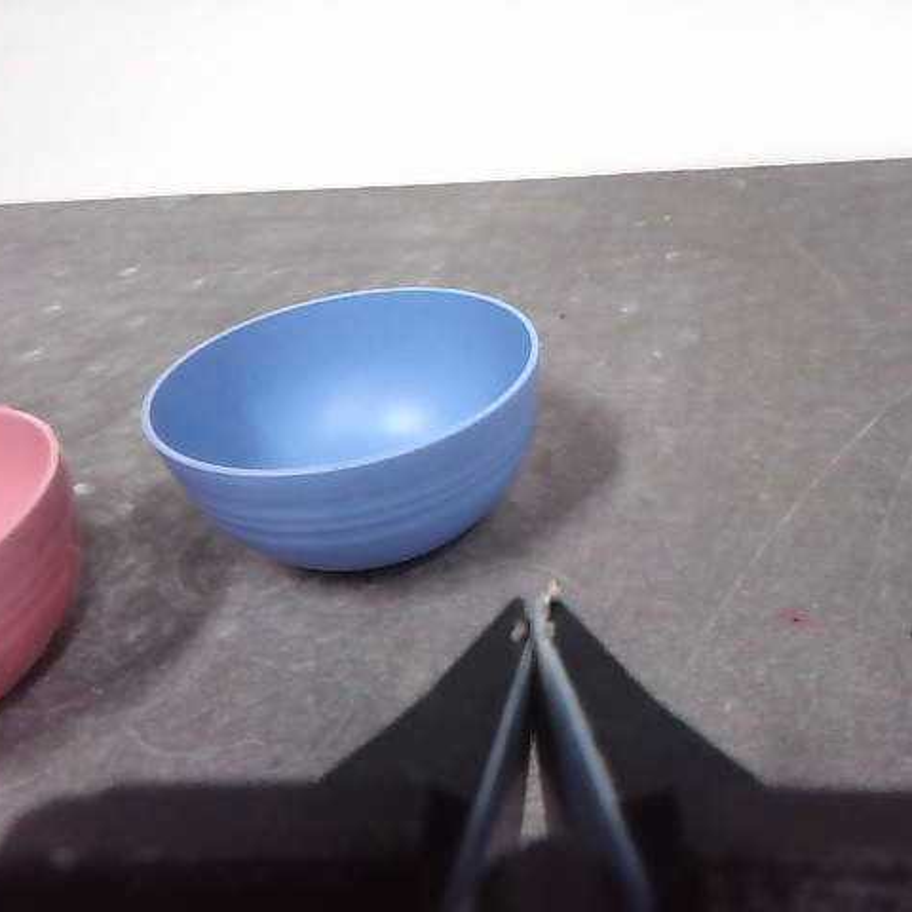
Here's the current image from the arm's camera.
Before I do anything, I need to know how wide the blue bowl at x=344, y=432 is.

about 0.125 meters

